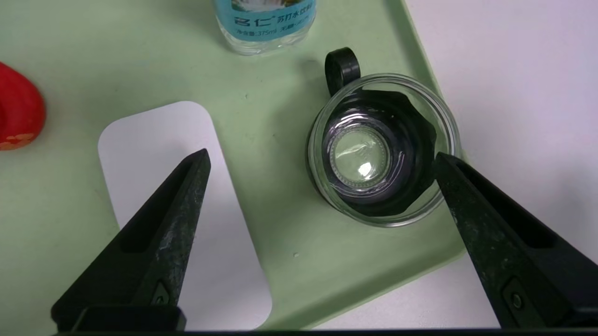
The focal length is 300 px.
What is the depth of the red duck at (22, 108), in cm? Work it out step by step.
Actual size ≈ 3.9 cm
Opposite edges: (22, 75), (22, 146)
Size in the image = 146 - 75 = 71 px
Depth = focal length · actual size / size in the image = 300 · 3.9 / 71 = 16.5 cm
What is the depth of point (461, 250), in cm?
20.1
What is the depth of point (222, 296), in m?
0.156
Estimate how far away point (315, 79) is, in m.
0.196
